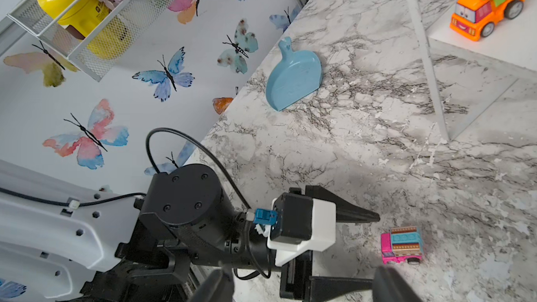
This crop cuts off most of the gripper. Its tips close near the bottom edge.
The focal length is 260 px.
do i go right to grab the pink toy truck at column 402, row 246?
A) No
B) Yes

B)

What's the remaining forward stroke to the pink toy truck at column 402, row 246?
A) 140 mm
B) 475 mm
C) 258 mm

A)

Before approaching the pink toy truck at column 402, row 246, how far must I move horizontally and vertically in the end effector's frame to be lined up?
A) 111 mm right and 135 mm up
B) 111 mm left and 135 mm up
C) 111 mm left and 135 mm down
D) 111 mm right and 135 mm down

D)

